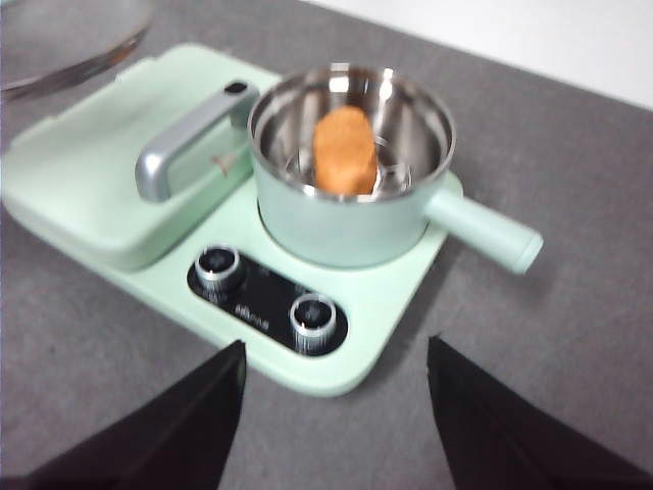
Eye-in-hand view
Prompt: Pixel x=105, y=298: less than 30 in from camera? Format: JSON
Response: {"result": true}

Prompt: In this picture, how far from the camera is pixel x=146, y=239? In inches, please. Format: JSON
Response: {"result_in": 13.7}

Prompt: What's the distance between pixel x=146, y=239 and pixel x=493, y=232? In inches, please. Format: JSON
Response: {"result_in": 10.0}

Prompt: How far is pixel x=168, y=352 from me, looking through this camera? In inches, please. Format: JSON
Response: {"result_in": 15.0}

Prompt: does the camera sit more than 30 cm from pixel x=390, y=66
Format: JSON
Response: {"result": true}

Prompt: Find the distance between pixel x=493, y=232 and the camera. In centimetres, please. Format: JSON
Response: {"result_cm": 32.0}

